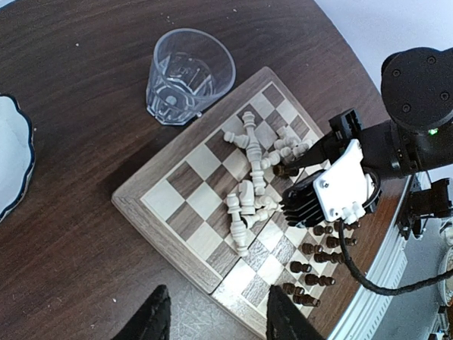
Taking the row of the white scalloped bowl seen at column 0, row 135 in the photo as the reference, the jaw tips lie below it.
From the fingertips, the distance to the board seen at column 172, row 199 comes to 16.9 cm.
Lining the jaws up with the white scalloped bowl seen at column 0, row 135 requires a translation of 23.1 cm to the left and 3.2 cm up.
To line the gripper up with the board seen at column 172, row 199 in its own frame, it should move 4.8 cm to the left and 5.0 cm down.
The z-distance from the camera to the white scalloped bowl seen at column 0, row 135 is 20.2 cm.
